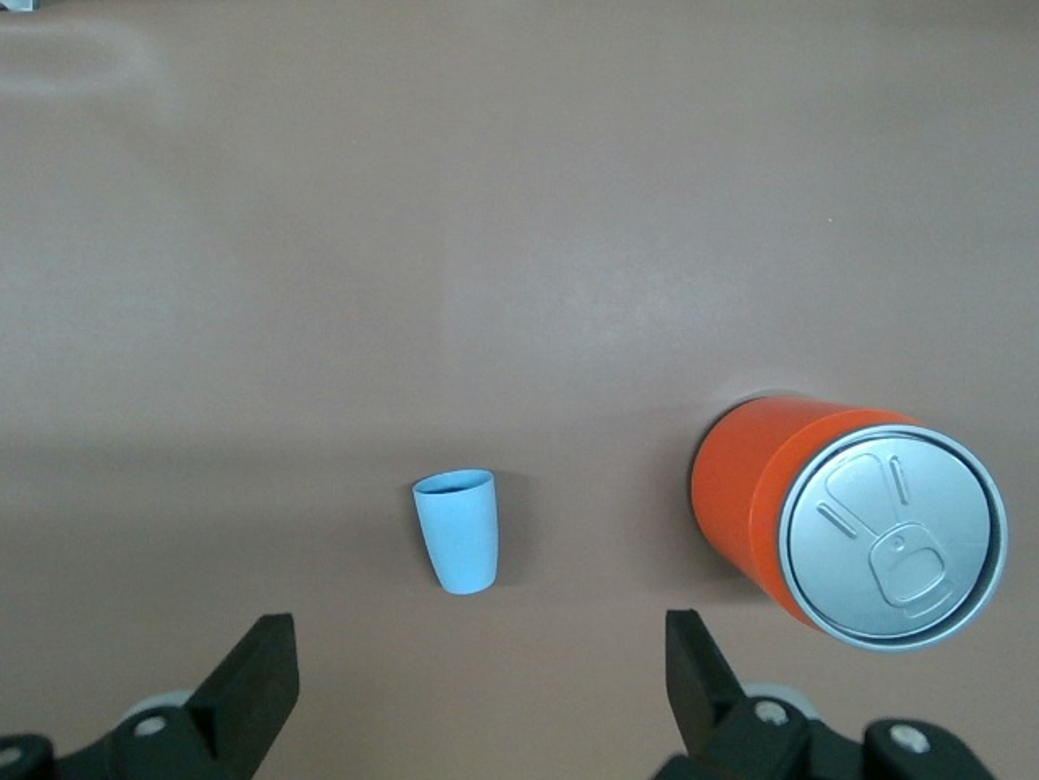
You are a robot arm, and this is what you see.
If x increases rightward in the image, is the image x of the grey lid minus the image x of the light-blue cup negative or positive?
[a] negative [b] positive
b
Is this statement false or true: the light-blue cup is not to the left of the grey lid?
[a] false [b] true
a
